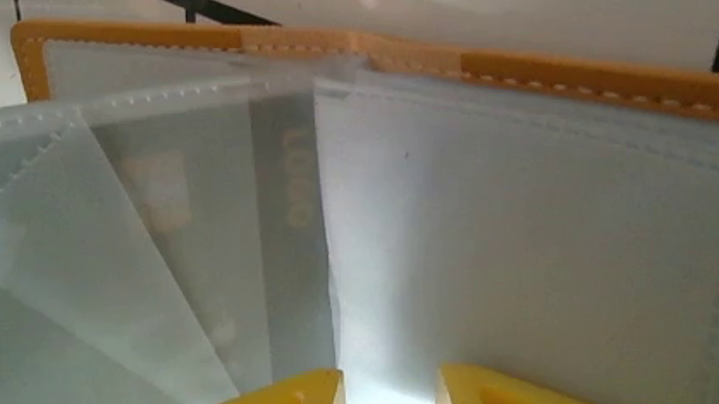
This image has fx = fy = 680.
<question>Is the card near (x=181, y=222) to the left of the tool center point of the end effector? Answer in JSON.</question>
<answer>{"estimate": true}</answer>
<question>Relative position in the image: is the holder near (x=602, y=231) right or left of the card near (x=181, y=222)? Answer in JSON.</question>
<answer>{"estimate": "right"}</answer>
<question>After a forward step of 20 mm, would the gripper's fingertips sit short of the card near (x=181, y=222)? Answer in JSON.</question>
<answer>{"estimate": false}</answer>
